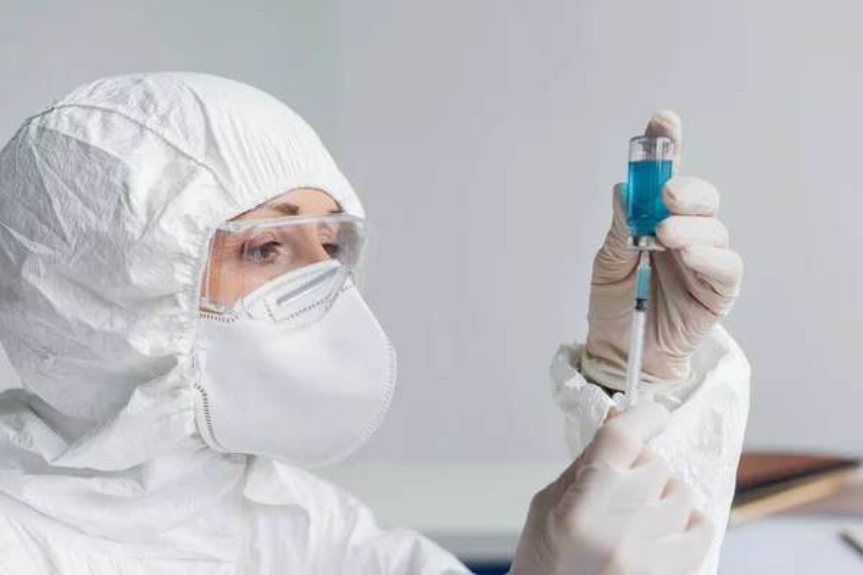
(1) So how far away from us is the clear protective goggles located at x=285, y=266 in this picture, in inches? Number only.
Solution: 33.6
